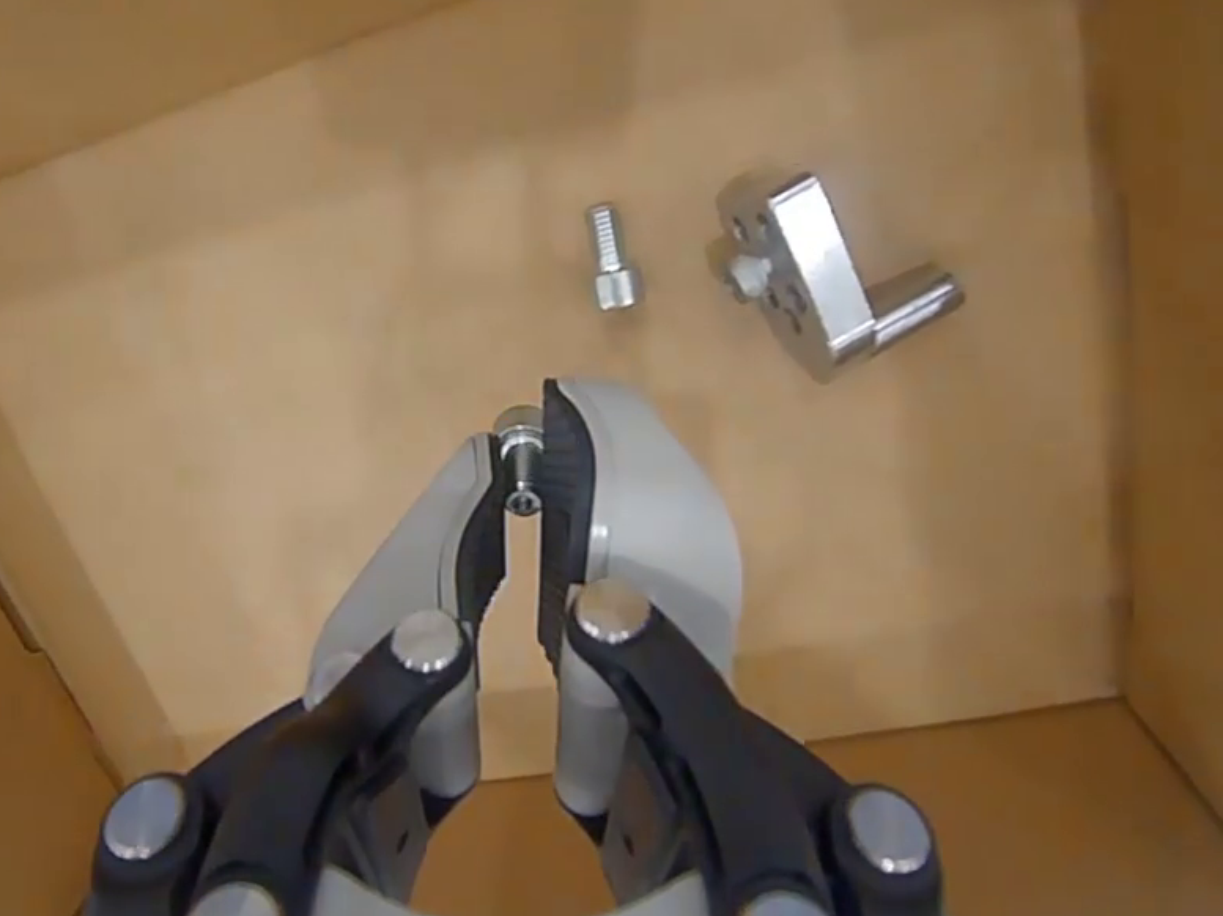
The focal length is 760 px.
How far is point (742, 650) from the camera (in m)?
0.196
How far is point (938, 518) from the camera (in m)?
0.178
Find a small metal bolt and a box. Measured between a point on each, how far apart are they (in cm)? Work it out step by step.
Small metal bolt: pixel (620, 279), depth ≈ 15.9 cm
Box: pixel (74, 101), depth ≈ 14.6 cm
Gap in the image plane ≈ 11.7 cm
Depth gap = 15.9 − 14.6 = 1.3 cm
Distance = √(gap in the image plane² + depth gap²) = √(11.7² + 1.3²) = 11.8 cm
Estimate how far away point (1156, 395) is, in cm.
15.6
